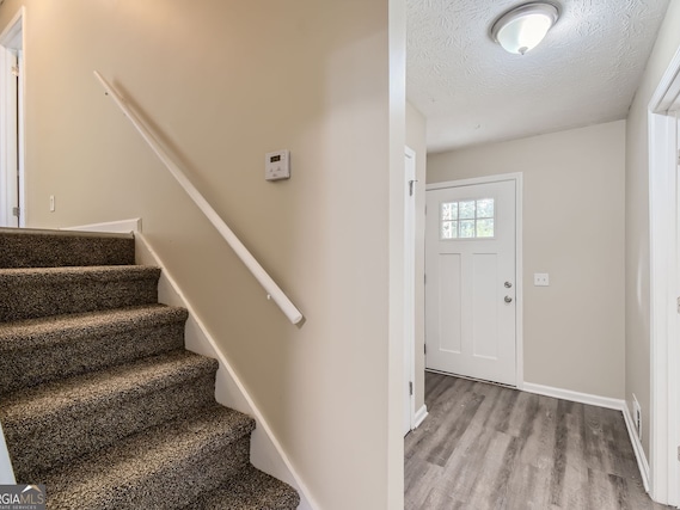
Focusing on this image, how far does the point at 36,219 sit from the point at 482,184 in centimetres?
389

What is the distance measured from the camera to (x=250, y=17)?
1.39 metres

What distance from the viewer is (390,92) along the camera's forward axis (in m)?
1.02

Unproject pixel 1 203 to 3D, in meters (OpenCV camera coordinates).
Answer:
(-2.91, -0.44, 2.96)

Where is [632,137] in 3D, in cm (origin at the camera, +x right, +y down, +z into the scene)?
(211, -84, 230)

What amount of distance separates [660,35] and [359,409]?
2.23 meters

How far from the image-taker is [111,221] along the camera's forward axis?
83.8 inches

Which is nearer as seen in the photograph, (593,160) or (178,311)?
(178,311)

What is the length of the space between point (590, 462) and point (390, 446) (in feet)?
5.85

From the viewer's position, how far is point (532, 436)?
226cm

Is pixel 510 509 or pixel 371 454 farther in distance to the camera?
pixel 510 509

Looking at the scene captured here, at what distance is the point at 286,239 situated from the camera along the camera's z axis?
4.20ft

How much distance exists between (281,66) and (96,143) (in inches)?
63.2

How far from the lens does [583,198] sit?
2752mm

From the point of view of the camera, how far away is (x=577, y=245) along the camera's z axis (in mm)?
2774

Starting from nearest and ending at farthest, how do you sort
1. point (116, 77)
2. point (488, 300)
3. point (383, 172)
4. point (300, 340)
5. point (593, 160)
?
point (383, 172), point (300, 340), point (116, 77), point (593, 160), point (488, 300)

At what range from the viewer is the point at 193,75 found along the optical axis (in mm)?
1635

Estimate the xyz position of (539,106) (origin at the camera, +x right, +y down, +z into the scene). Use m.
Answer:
(1.50, -1.11, 2.43)

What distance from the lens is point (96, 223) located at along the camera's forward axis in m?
2.22

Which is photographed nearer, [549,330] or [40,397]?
[40,397]

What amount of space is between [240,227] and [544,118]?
261cm

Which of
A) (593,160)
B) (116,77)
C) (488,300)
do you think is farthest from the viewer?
(488,300)

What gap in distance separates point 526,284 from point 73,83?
391cm
